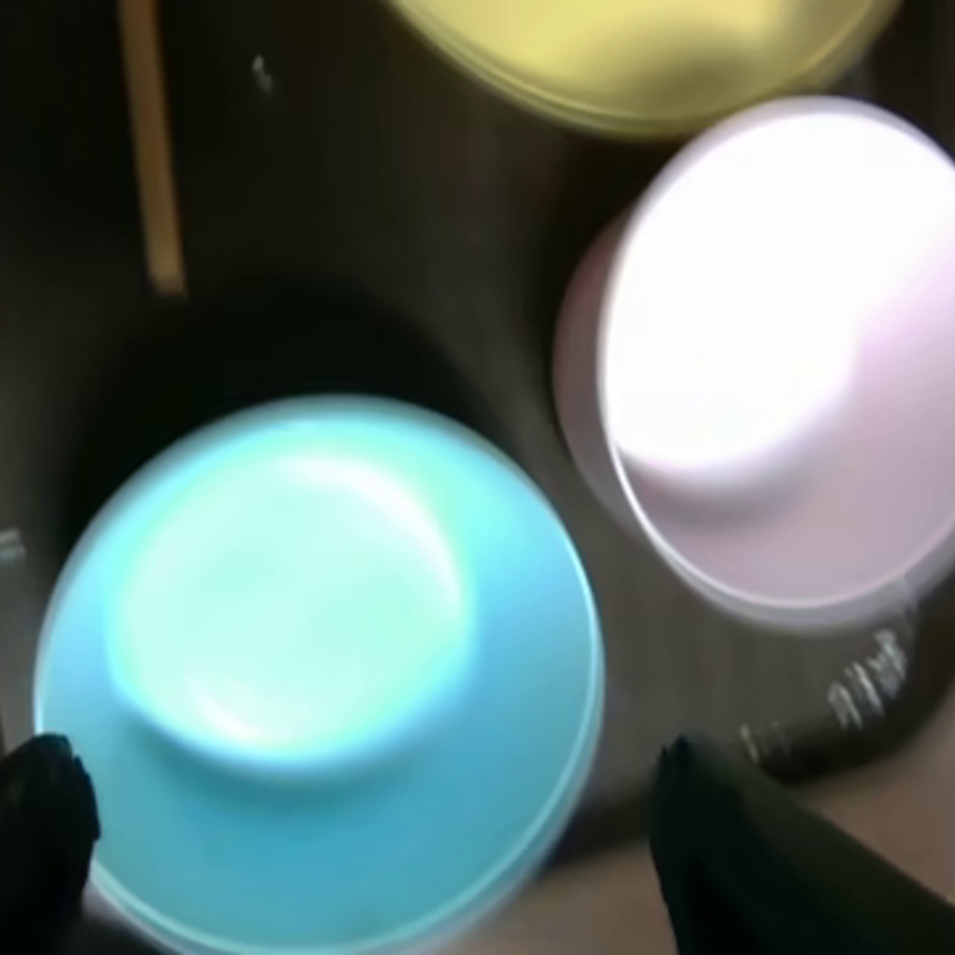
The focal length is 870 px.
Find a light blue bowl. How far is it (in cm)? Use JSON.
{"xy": [319, 661], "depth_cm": 22.1}
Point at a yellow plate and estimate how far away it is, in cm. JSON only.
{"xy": [627, 67], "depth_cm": 22.6}
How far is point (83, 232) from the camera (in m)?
0.199
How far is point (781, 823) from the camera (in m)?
0.070
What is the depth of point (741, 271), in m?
0.239
